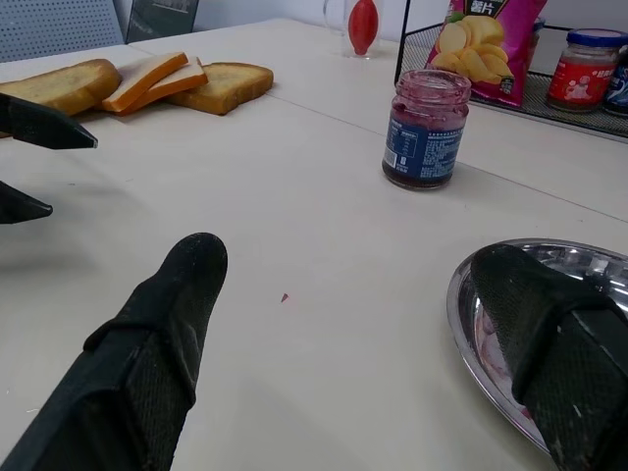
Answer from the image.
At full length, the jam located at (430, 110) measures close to 9.0 centimeters.
